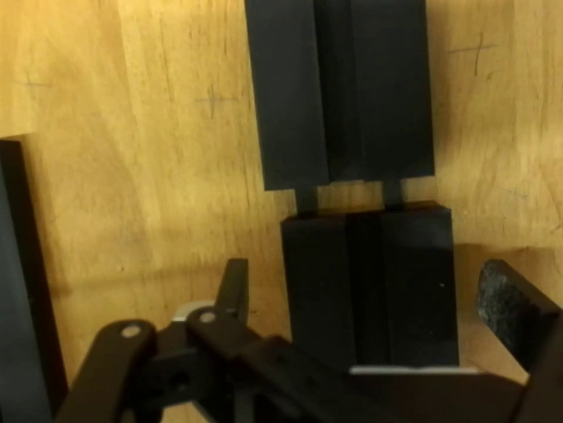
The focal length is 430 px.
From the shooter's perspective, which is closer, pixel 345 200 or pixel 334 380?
pixel 334 380

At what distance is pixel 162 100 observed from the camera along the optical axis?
0.183 metres

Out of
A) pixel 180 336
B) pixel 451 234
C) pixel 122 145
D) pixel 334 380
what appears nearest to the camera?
pixel 334 380

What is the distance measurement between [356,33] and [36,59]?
0.454ft

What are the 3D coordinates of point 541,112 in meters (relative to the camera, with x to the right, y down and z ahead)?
(0.097, -0.037, 0.160)

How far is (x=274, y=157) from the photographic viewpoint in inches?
6.34

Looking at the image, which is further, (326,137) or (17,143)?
(17,143)

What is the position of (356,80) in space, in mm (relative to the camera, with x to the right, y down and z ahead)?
(27, -47, 156)

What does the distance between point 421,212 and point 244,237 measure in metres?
0.073

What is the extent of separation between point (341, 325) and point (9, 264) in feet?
0.477

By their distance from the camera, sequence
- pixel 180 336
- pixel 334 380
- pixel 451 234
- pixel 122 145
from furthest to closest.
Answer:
pixel 122 145 → pixel 451 234 → pixel 180 336 → pixel 334 380

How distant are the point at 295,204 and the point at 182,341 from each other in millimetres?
84

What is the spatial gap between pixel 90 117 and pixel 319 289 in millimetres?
123

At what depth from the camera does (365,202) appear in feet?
0.573

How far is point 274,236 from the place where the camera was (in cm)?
18.3

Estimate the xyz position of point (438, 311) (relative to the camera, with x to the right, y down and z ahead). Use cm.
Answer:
(5.9, 3.7, 16.0)

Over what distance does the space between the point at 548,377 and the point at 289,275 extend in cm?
9.7

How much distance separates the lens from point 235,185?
0.182 meters

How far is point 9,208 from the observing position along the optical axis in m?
0.185

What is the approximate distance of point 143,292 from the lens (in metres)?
0.196

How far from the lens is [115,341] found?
100 millimetres

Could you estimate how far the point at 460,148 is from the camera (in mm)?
166

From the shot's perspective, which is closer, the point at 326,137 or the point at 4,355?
the point at 326,137
